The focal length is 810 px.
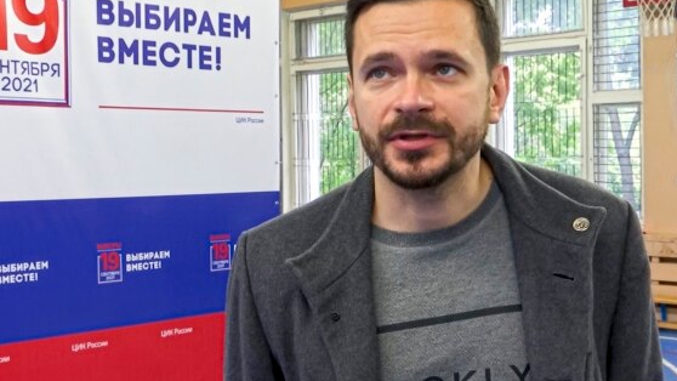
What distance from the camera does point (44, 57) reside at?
2.49 meters

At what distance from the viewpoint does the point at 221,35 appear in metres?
2.95

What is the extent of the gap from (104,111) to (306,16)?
6.64 meters

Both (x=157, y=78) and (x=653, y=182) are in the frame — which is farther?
(x=653, y=182)

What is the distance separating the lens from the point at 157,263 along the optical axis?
9.18 ft

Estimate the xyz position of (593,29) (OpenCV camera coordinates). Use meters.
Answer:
(2.23, -1.40, 6.98)

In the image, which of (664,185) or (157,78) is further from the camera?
(664,185)

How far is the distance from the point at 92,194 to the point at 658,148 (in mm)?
5191

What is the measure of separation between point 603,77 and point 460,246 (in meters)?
5.93

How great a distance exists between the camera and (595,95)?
704cm

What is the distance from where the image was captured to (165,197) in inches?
110

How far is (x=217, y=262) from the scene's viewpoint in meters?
2.97

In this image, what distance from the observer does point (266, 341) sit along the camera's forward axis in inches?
62.7

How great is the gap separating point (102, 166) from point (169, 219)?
309mm

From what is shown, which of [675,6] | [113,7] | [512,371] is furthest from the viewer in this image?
[675,6]

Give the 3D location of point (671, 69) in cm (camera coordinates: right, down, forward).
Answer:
(267, -97, 640)

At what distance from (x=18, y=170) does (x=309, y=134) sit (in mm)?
7037

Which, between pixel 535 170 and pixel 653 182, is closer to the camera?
pixel 535 170

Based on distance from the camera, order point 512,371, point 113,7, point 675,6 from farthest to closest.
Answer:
point 675,6
point 113,7
point 512,371

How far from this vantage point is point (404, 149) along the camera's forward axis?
59.6 inches

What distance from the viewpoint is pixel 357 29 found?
1.62 meters

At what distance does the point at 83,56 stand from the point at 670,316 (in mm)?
5379

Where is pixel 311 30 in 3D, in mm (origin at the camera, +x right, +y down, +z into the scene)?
(-311, -1822, 9196)
